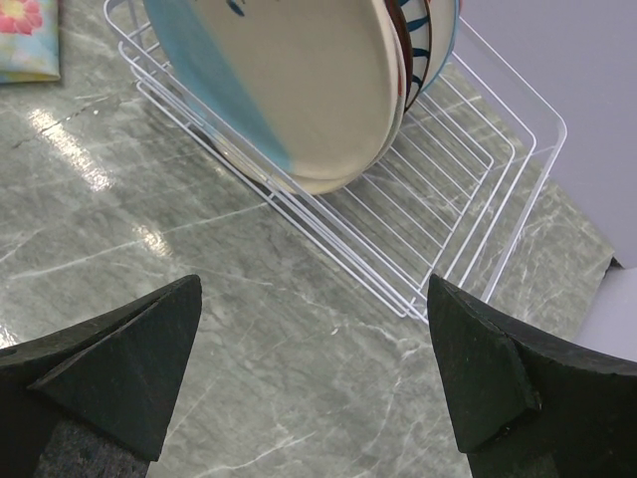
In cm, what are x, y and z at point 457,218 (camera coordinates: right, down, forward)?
(17.3, -2.4, 51.4)

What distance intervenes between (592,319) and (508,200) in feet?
0.733

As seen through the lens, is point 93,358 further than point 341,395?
No

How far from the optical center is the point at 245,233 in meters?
0.409

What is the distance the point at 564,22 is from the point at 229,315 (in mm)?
518

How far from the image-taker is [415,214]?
0.493 m

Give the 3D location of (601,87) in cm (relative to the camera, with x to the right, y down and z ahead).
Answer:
(34.7, -18.8, 48.7)

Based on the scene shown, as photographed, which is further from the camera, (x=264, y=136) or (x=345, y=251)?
(x=345, y=251)

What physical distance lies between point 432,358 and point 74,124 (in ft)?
1.473

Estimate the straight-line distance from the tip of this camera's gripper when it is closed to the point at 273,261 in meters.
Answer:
0.268

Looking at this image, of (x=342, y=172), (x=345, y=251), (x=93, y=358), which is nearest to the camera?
(x=93, y=358)

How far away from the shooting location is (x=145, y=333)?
10.4 cm

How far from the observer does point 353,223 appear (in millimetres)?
458

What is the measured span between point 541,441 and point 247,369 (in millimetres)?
338

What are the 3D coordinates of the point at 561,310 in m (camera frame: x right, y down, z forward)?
(0.328, 0.102, 0.540)

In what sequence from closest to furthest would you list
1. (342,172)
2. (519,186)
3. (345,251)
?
(342,172) < (345,251) < (519,186)

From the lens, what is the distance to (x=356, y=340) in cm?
42.2

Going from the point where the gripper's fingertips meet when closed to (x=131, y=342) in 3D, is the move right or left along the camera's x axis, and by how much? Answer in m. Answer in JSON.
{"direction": "left", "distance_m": 0.043}

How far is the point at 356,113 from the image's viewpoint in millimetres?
294

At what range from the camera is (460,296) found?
11.8 centimetres

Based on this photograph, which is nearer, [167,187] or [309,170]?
[309,170]

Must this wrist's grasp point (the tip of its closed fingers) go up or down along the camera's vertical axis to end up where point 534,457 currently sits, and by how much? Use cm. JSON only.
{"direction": "down", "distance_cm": 2.4}

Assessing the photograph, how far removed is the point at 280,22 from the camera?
0.265 m

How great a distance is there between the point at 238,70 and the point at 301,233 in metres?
0.183

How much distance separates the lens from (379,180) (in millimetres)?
487

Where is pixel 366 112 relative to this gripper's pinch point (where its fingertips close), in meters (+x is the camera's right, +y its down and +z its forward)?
(0.036, -0.111, 0.141)

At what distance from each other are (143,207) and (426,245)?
323mm
